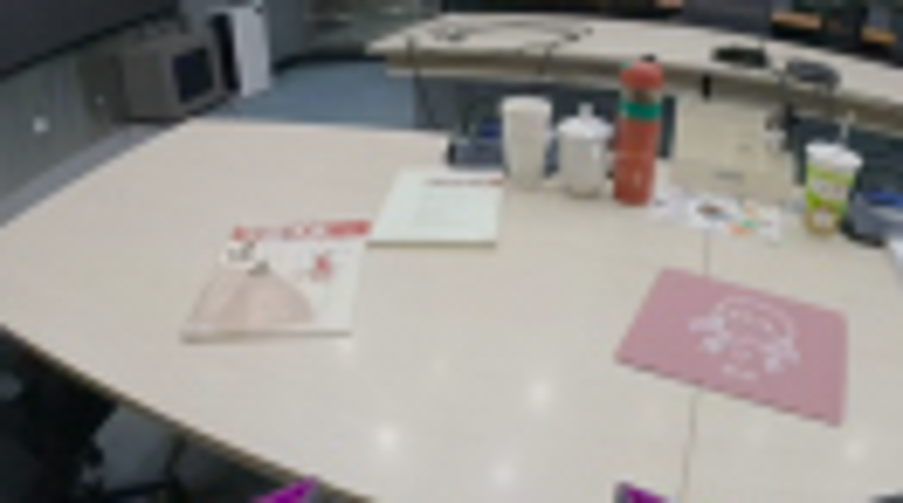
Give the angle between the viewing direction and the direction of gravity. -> 60°
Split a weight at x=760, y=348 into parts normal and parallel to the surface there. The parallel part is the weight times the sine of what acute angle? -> 1°
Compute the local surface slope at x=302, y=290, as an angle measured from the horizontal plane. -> 1°
